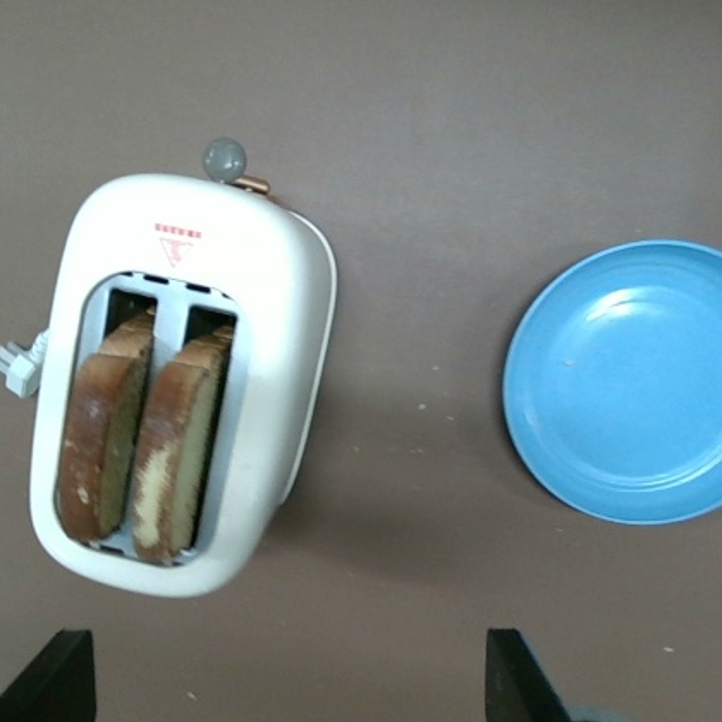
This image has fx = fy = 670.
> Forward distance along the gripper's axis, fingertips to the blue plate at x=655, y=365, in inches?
12.3 in
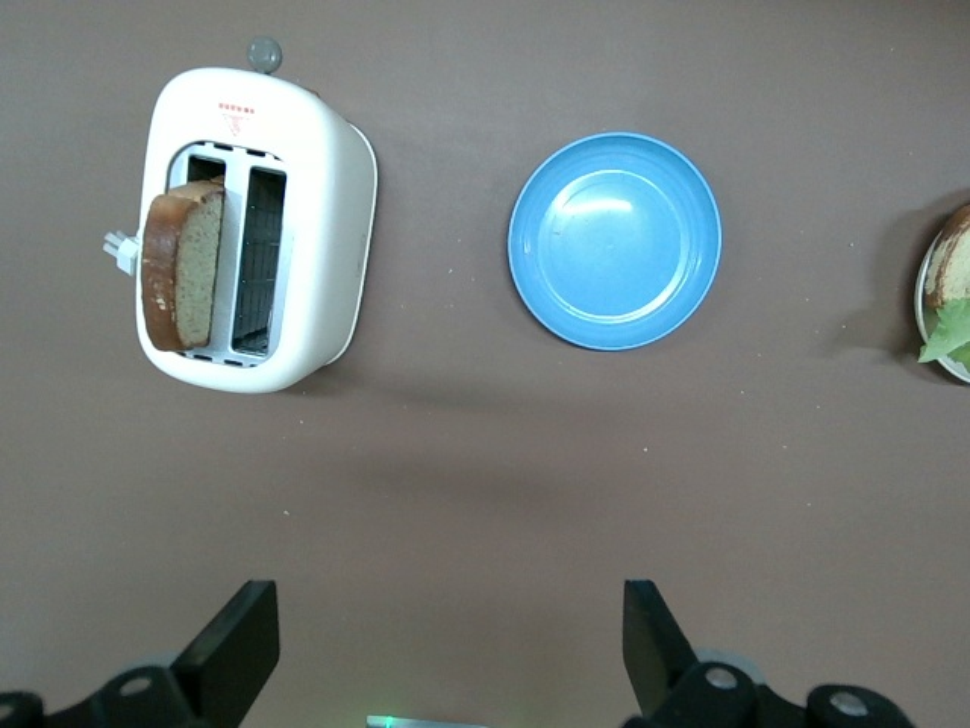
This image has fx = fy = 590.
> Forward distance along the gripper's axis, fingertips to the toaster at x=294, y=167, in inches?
9.7 in
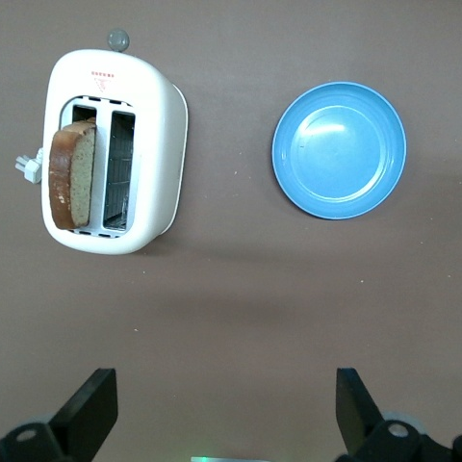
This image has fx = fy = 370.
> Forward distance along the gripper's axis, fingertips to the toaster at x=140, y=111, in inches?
9.7 in
